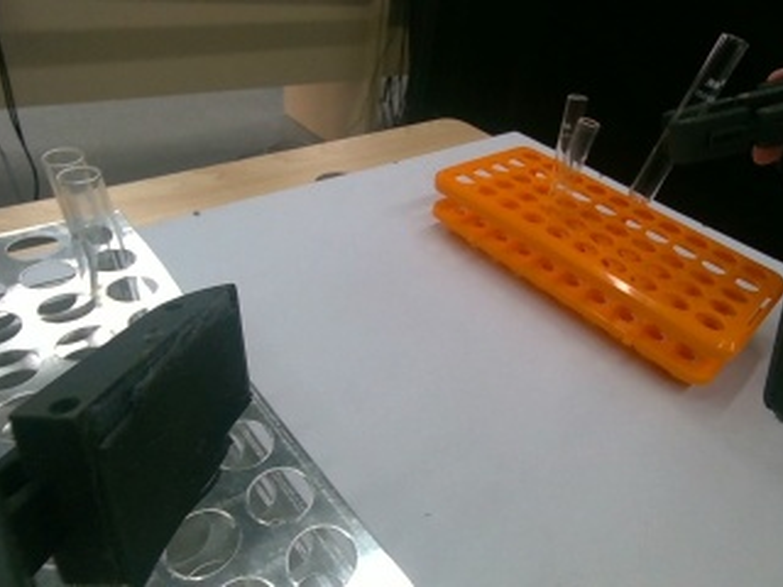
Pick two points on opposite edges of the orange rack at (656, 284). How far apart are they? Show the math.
True size: about 24.2 cm
Edges: (471, 162), (747, 338)
Size in the image = sqrt((747 - 471)^2 + (338 - 162)^2) = 327 px
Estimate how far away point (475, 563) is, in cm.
22.7
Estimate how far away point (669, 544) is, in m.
0.25
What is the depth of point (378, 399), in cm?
28.7
